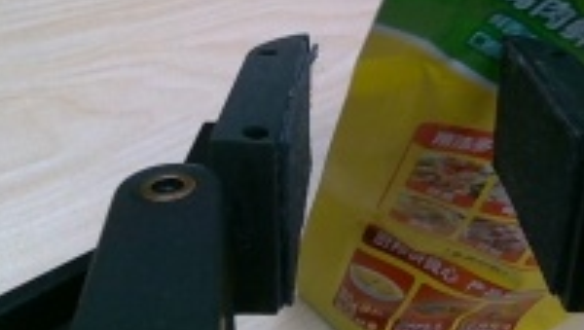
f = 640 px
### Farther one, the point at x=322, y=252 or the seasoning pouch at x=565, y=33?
The point at x=322, y=252

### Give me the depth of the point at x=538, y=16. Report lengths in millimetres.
92 millimetres

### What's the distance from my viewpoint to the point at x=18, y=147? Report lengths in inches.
8.4 inches

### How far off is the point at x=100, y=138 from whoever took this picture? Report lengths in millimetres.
219 millimetres

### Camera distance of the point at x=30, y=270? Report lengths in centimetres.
19.1 centimetres

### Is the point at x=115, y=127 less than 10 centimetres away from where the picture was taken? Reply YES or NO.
NO

